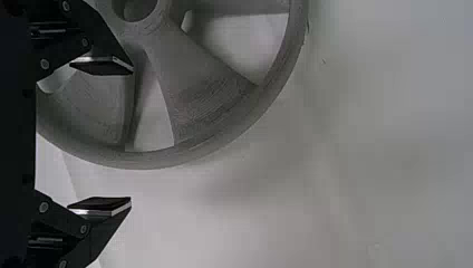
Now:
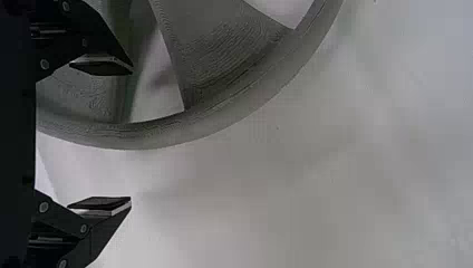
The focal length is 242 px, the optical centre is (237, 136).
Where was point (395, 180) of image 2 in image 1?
[328, 204]
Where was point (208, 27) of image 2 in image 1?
[192, 81]
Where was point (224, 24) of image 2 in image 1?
[205, 79]
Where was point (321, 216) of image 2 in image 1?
[272, 227]
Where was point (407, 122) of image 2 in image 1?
[341, 160]
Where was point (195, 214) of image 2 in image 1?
[179, 220]
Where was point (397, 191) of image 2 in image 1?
[329, 212]
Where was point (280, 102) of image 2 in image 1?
[246, 138]
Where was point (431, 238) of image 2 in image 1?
[351, 248]
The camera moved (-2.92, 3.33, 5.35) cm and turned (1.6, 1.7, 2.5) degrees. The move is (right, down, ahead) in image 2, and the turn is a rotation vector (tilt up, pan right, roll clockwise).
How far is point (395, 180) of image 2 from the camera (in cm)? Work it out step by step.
Match in image 1: (328, 204)
Lens distortion: small
Corrected for the turn = (328, 204) rotated by (-1.6, -1.7, -2.5) degrees = (324, 207)
Parallax in x = 324 - 395 = -71 px
Pixels from centre = 324 - 237 = 87 px
Depth = (focal length * move right - pixels from centre * move ahead) / parallax = (242 * (-2.92) - 87 * 5.35) / (-71) = (-706.64 - 465.45) / (-71) = -1172.09 / (-71) = 16.5 cm
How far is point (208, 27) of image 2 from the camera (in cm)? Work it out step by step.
Match in image 1: (192, 81)
Lens distortion: small
Corrected for the turn = (192, 81) rotated by (-1.6, -1.7, -2.5) degrees = (183, 90)
Parallax in y = 90 - 27 = 63 px
Pixels from centre = 90 - 136 = -46 px
Depth = (focal length * move down - pixels from centre * move ahead) / parallax = (242 * 3.33 - (-46) * 5.35) / 63 = (805.86 - (-246.1)) / 63 = 1051.96 / 63 = 16.7 cm
